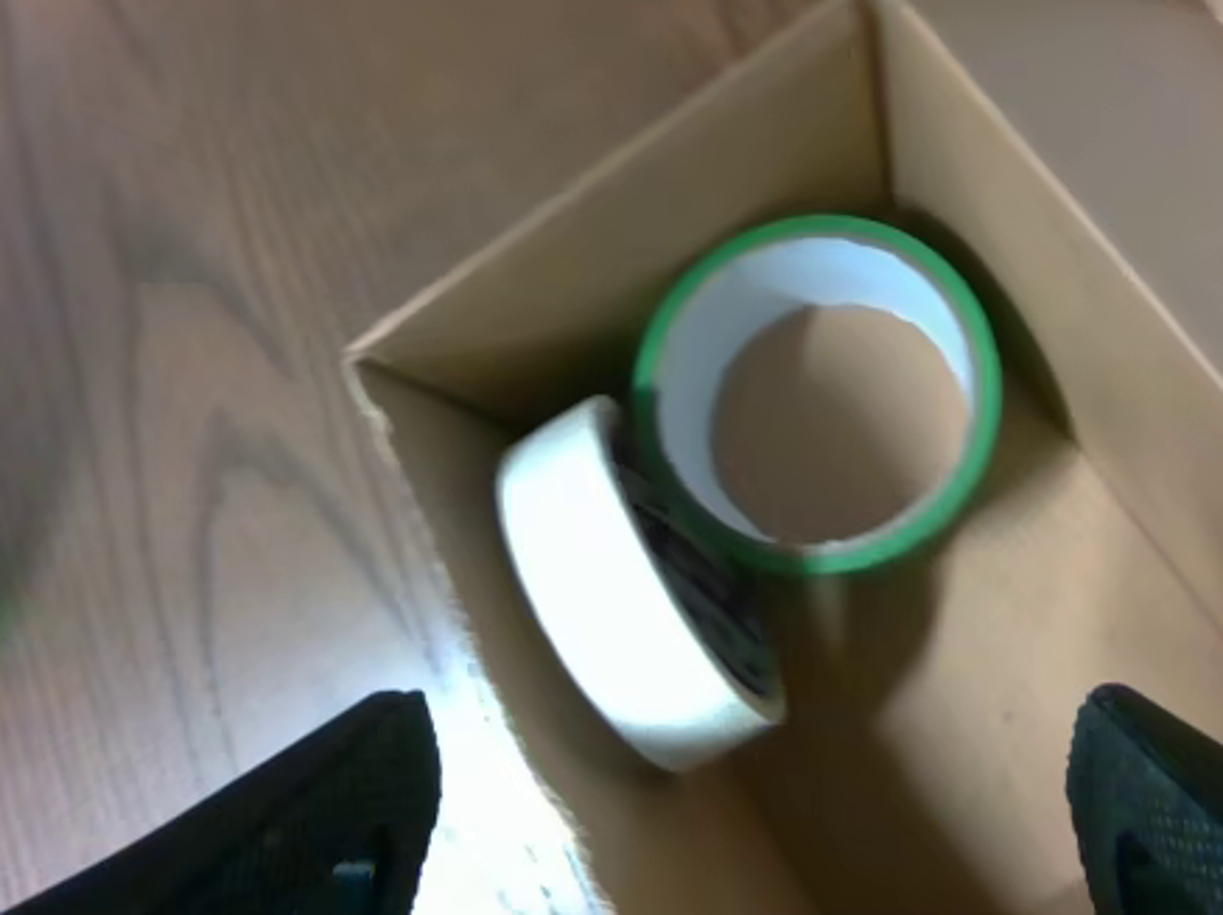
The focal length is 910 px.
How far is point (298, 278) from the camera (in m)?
0.32
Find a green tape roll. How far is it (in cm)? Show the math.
Location: (818, 258)
Edges: (636, 395), (1000, 395)
Apparent size = 1000 - 636 = 364 px
Actual size ~ 8.8 cm
Depth = focal length * actual size / apparent size = 910 * 8.8 / 364 = 22.0 cm
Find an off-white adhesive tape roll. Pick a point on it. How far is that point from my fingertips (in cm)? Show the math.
Where the fingertips would meet: at (748, 757), depth ~ 9.5 cm
Off-white adhesive tape roll: at (642, 608), depth ~ 17.7 cm
Forward = object depth - fingertip depth = 17.7 - 9.5 = 8.2 cm
Right of the fingertips ~ -2.1 cm
Down from the fingertips ~ 0.1 cm
Total distance = sqrt(forward**2 + right**2 + down**2) = sqrt(8.2**2 + (-2.1)**2 + 0.1**2) = 8.5 cm
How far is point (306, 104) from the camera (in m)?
0.34
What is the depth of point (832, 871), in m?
0.24
